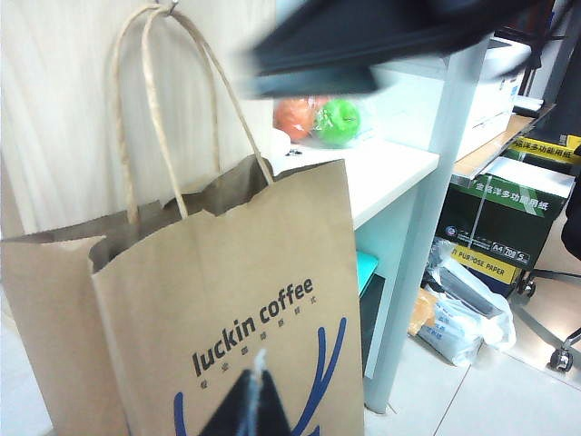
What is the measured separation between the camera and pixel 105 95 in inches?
9.36

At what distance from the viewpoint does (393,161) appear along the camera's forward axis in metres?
0.70

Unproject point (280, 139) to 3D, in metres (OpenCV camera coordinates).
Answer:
(-0.026, -0.118, 0.610)

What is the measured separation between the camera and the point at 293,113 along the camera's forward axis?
0.71 meters

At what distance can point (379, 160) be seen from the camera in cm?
70.1

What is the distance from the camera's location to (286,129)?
2.389ft

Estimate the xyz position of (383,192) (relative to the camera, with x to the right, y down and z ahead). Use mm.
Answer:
(122, -39, 589)

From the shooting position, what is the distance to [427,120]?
74.6 cm

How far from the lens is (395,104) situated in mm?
772

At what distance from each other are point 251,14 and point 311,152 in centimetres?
40.6

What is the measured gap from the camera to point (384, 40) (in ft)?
0.54

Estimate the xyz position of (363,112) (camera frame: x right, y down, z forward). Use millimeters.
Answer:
(117, -192, 741)

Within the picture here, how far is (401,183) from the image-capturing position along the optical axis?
2.049ft
